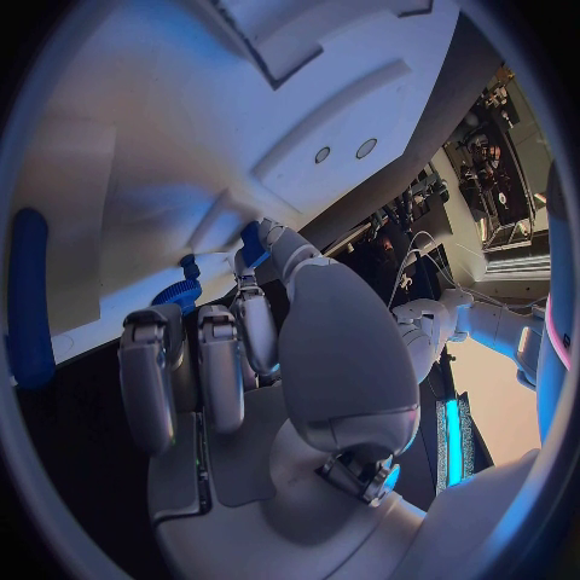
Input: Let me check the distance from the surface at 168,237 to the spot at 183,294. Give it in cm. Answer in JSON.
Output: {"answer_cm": 7.9}
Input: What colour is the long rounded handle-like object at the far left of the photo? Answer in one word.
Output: Blue
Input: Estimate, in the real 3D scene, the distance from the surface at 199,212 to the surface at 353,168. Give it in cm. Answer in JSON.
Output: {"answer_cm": 14.0}
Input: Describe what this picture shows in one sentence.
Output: A wide-angle wrist-camera view shows a grey robot hand with jointed fingers holding a small blue part near a pale panel, with another robot arm and equipment in the background.
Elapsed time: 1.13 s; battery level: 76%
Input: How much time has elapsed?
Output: 1.13 s
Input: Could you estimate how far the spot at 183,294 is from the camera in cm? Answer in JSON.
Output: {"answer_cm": 15.3}
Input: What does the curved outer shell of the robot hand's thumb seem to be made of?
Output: Smooth hard plastic
